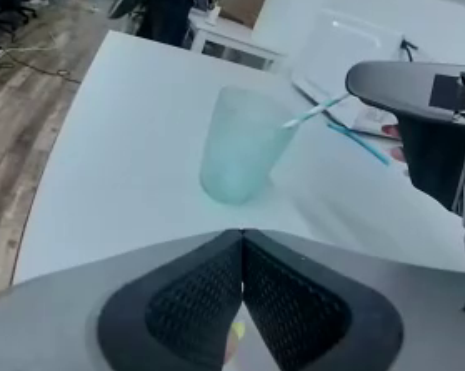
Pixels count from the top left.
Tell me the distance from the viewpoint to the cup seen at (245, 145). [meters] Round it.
0.20 metres
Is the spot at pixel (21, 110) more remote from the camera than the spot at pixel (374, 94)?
Yes
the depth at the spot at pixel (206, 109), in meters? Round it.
0.38 metres
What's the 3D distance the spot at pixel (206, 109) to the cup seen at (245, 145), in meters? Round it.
0.21 metres
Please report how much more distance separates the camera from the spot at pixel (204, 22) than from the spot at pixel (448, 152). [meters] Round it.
1.04 metres
